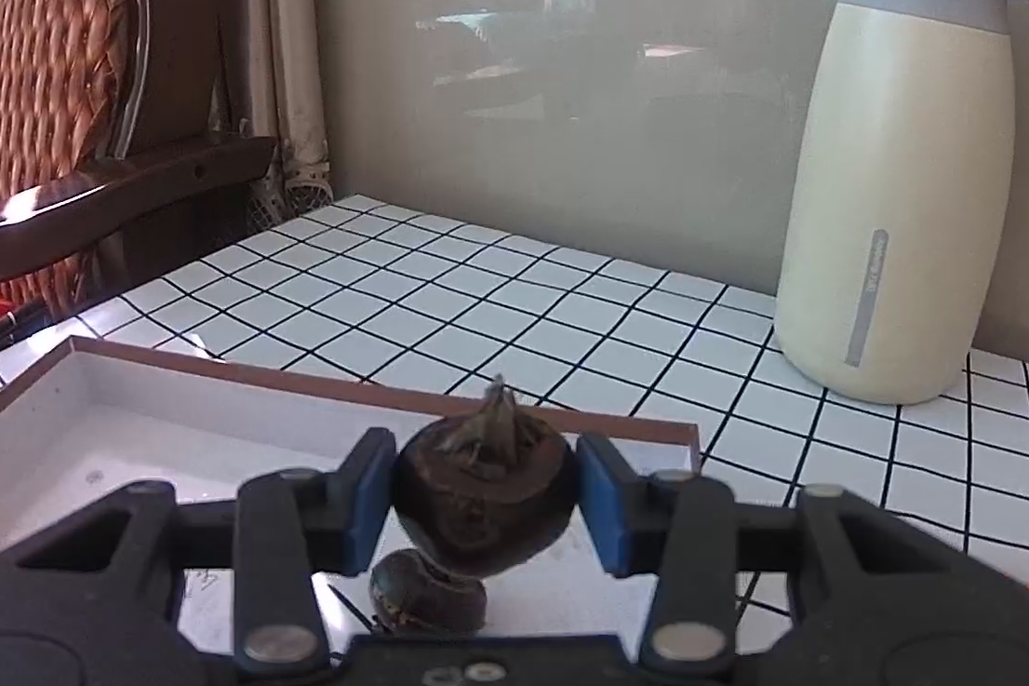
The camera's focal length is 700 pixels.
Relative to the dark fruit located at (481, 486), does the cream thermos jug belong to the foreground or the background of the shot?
The background.
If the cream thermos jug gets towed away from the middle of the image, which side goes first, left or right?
Right.
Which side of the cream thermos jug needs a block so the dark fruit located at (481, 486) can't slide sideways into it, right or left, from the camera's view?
Left.
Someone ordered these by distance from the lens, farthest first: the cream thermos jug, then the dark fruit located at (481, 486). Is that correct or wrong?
Correct.
